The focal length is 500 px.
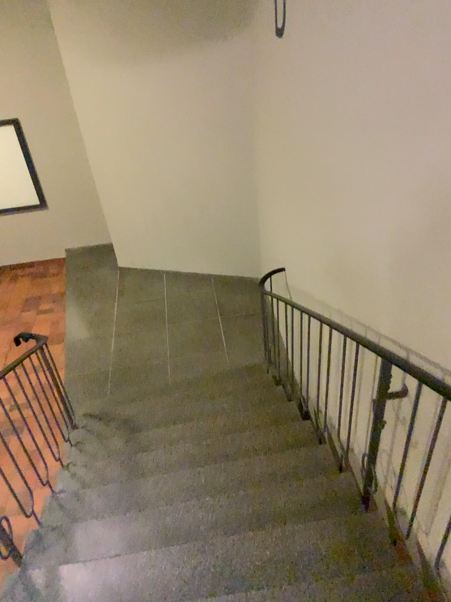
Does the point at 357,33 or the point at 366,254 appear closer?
the point at 357,33

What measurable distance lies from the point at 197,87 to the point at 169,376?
9.27ft

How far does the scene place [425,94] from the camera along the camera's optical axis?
57.4 inches

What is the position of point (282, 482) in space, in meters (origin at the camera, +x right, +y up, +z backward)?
(0.30, -0.97, -2.59)

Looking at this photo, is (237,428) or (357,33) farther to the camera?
(237,428)

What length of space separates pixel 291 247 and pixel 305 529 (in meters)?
2.10

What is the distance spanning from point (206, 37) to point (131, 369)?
3159 millimetres

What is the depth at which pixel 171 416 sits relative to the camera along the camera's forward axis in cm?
371

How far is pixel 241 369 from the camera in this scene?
15.0ft

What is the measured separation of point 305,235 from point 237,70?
213 cm

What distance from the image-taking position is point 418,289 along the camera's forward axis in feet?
5.64

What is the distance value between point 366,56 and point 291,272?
2.14 m

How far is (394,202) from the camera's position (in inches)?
70.6

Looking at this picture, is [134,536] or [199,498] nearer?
[134,536]

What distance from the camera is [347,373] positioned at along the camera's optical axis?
8.30 feet

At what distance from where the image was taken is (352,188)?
2.24 metres

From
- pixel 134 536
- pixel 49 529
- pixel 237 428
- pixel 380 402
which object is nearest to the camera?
pixel 380 402

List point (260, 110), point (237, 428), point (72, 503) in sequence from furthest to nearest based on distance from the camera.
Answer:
point (260, 110), point (237, 428), point (72, 503)

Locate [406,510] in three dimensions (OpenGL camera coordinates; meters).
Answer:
(0.76, -0.90, -2.08)

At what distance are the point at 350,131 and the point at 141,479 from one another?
2123 millimetres

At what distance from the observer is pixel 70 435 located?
3.65 meters

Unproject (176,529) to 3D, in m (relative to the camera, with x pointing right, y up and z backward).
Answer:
(-0.22, -1.07, -2.28)

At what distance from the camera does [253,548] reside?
2100 millimetres
